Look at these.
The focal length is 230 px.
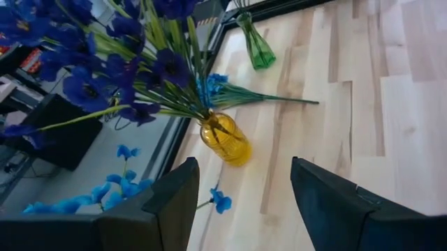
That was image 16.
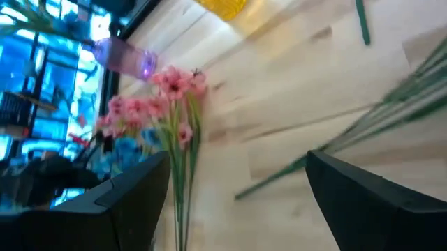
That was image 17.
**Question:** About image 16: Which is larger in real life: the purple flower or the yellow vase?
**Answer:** yellow vase

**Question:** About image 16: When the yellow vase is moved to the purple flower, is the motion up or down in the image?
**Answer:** up

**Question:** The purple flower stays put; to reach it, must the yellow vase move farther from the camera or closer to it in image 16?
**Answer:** closer

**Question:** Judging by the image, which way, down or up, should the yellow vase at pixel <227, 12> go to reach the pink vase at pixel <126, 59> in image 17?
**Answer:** down

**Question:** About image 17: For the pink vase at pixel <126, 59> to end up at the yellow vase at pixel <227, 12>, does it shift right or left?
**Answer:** right

